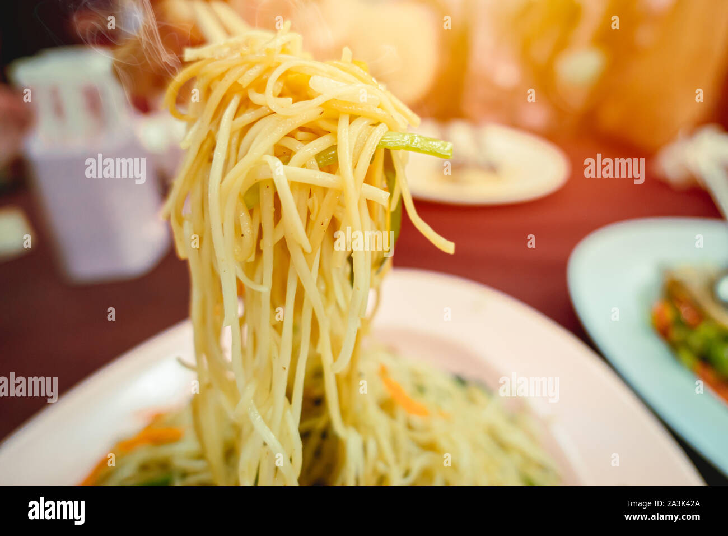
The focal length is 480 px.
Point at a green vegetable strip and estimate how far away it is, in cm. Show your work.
Position in the image: (385, 143)
Edge pixels: (246, 192), (450, 142)
Apparent size = sqrt((450 - 246)**2 + (192 - 142)**2) = 210 px
Physical size ~ 6.5 cm
Distance from the camera = focal length * physical size / apparent size = 480 * 6.5 / 210 = 14.9 cm
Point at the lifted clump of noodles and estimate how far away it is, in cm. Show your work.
Position in the image: (306, 293)
Edge pixels: (244, 34), (349, 483)
Apparent size = sqrt((349 - 244)**2 + (483 - 34)**2) = 461 px
Physical size ~ 15.5 cm
Distance from the camera = focal length * physical size / apparent size = 480 * 15.5 / 461 = 16.1 cm
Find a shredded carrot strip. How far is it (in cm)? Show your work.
Position in the image: (133, 444)
Edge pixels: (79, 484), (180, 428)
Apparent size = sqrt((180 - 79)**2 + (484 - 428)**2) = 115 px
Physical size ~ 5.1 cm
Distance from the camera = focal length * physical size / apparent size = 480 * 5.1 / 115 = 21.3 cm
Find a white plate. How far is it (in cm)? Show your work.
Position in the image: (499, 187)
Edge pixels: (408, 181), (567, 160)
Apparent size = sqrt((567 - 408)**2 + (181 - 160)**2) = 160 px
Physical size ~ 13.6 cm
Distance from the camera = focal length * physical size / apparent size = 480 * 13.6 / 160 = 40.8 cm
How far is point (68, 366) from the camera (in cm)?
24.0
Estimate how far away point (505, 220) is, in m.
0.358
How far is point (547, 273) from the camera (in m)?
0.306
